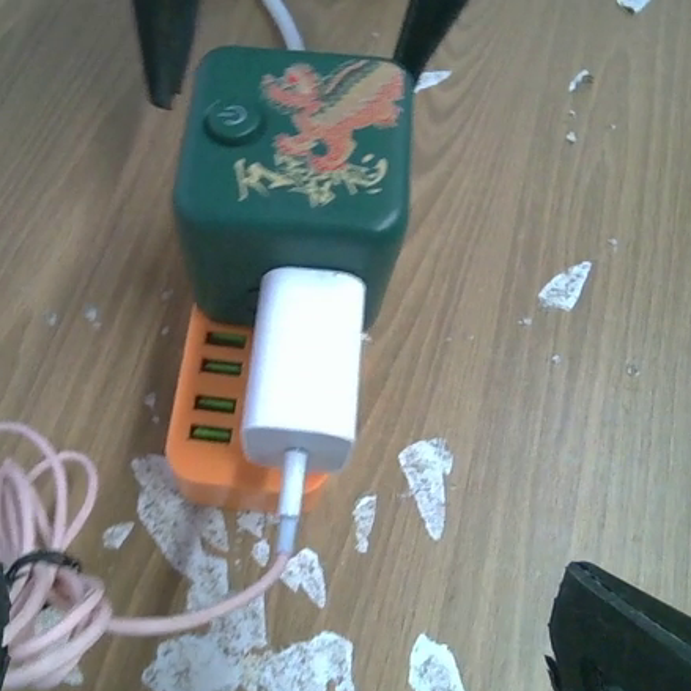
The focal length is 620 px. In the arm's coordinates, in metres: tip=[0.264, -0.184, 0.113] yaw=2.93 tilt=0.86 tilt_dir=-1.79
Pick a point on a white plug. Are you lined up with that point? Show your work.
White plug: at (299, 410)
Spot straight below the gripper: (275, 629)
Gap right in the picture ≈ 0.006 m
Gap up in the picture ≈ 0.043 m
Picture right, in the arm's axes = (cos(yaw), sin(yaw)) = (cos(2.93), sin(2.93)) = (-0.978, 0.210)
Picture up, in the arm's axes = (-sin(yaw), cos(yaw)) = (-0.210, -0.978)
Move = gap right × picture right + gap up × picture up = 0.006 × (-0.978, 0.210) + 0.043 × (-0.210, -0.978) = (-0.015, -0.041) m
Goal = tip + move = (0.264, -0.184) + (-0.015, -0.041) = (0.249, -0.225) m
Length of the move = √((-0.015)² + (-0.041)²) = 0.044 m
Lined up (within 0.02 m)? 0.044 ≥ 0.02, so no
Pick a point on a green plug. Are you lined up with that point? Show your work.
Green plug: at (293, 177)
Spot straight below the gripper: (275, 629)
Gap right in the picture ≈ 0.005 m
Gap up in the picture ≈ 0.094 m
Picture right, in the arm's axes = (cos(yaw), sin(yaw)) = (cos(2.93), sin(2.93)) = (-0.978, 0.210)
Picture up, in the arm's axes = (-sin(yaw), cos(yaw)) = (-0.210, -0.978)
Move = gap right × picture right + gap up × picture up = 0.005 × (-0.978, 0.210) + 0.094 × (-0.210, -0.978) = (-0.025, -0.091) m
Goal = tip + move = (0.264, -0.184) + (-0.025, -0.091) = (0.239, -0.275) m
Length of the move = √((-0.025)² + (-0.091)²) = 0.094 m
Lined up (within 0.02 m)? 0.094 ≥ 0.02, so no
